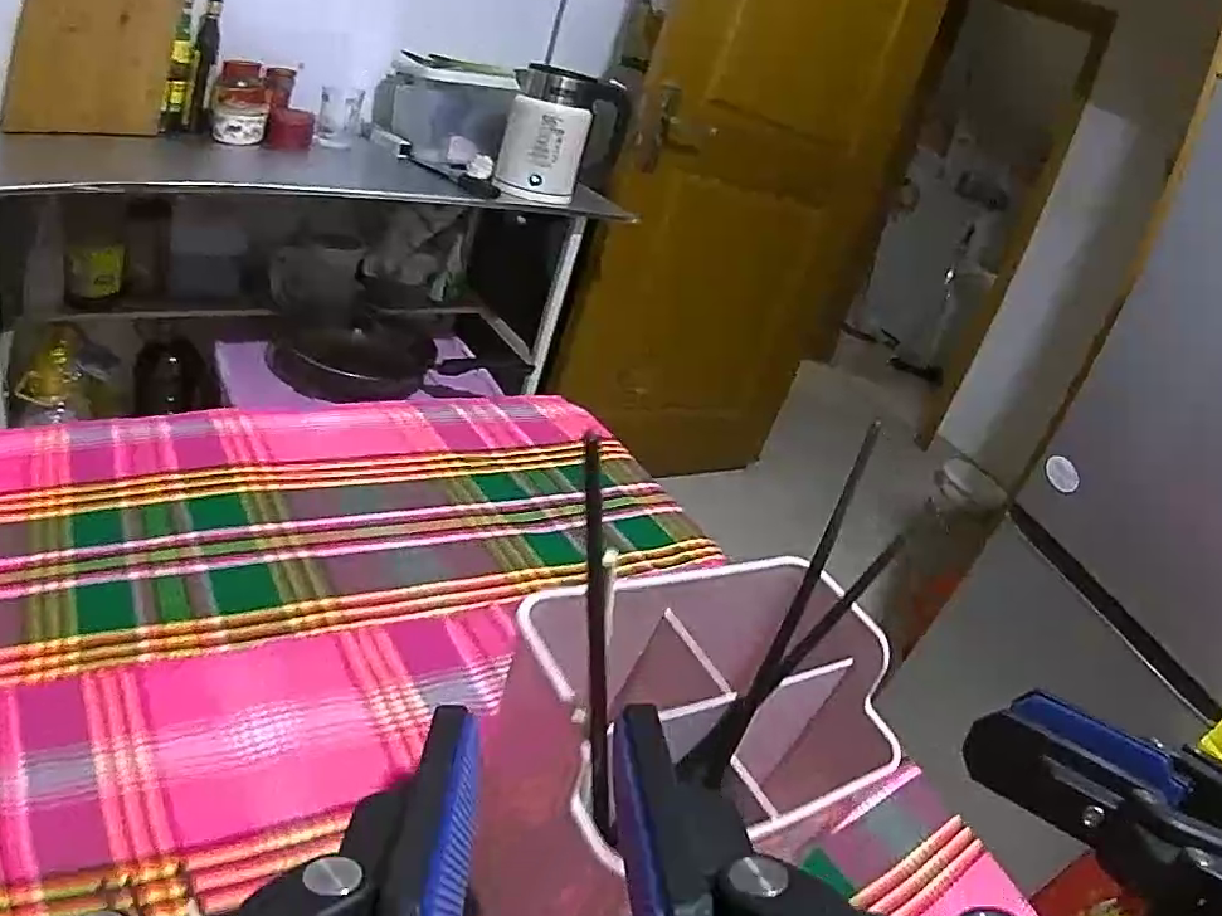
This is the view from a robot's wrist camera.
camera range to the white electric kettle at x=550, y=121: 117.0 cm
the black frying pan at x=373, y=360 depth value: 136.2 cm
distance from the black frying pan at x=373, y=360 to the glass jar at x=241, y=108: 55.5 cm
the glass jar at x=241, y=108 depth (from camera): 119.0 cm
